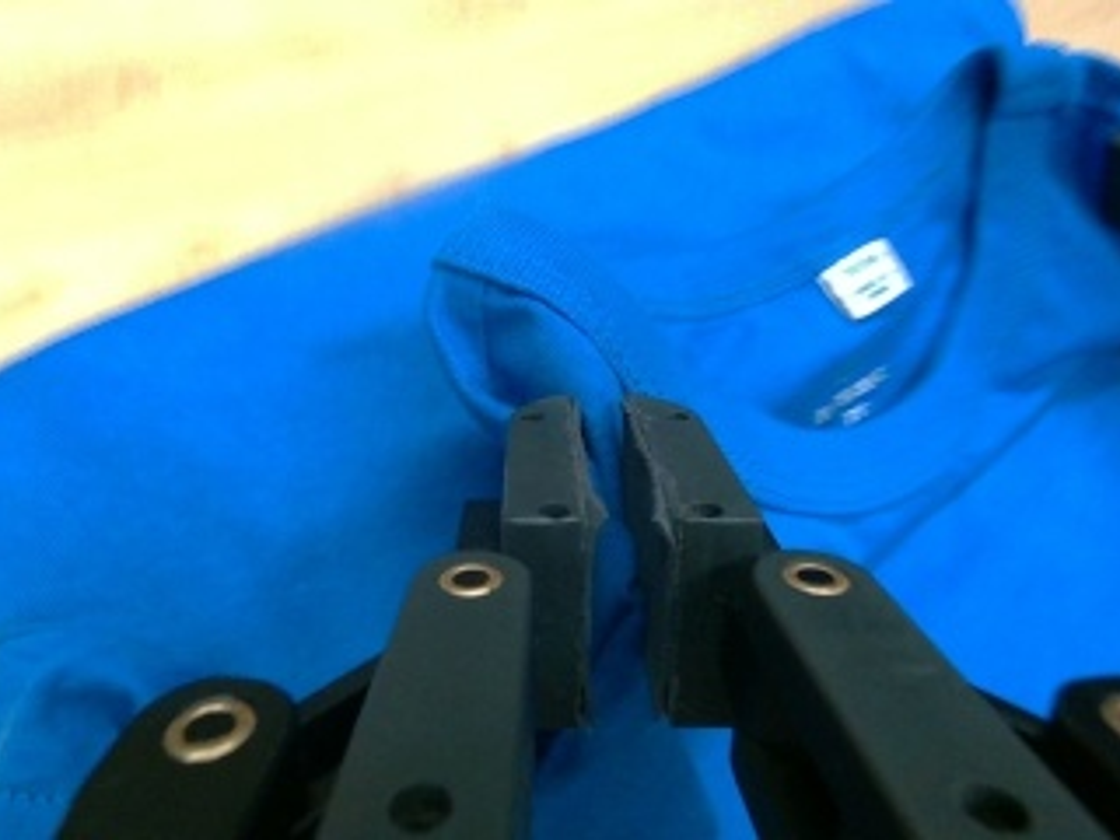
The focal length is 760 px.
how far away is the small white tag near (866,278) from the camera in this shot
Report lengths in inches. 7.3
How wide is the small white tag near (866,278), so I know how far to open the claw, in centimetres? 1.5
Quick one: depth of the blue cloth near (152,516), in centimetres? 11.8
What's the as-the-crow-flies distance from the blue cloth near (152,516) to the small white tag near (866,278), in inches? 6.5
